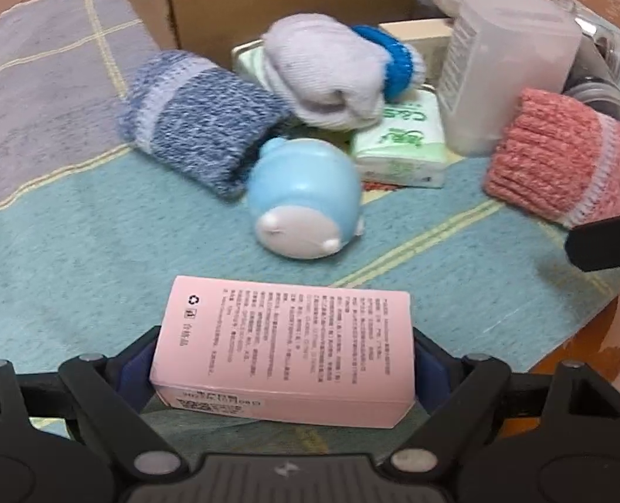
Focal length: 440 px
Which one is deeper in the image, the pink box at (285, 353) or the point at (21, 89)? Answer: The point at (21, 89).
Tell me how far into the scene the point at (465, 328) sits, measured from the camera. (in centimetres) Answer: 16.2 centimetres.
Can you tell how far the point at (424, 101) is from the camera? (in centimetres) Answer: 20.7 centimetres.
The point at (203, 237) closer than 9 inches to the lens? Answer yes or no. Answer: Yes.
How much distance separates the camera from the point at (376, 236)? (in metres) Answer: 0.186 metres.
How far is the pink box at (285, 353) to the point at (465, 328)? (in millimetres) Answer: 79 millimetres.
